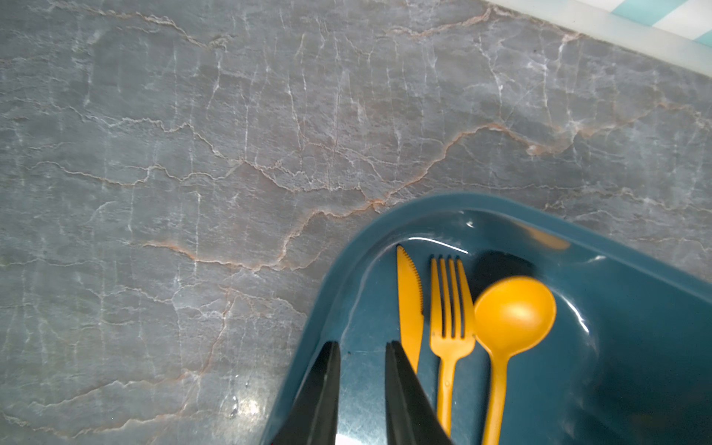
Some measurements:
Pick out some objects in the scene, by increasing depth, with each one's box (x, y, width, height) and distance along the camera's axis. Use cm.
yellow fork: [430, 257, 45, 179], 12.5 cm
yellow spoon: [474, 277, 82, 168], 12.6 cm
yellow knife: [397, 245, 27, 128], 13.5 cm

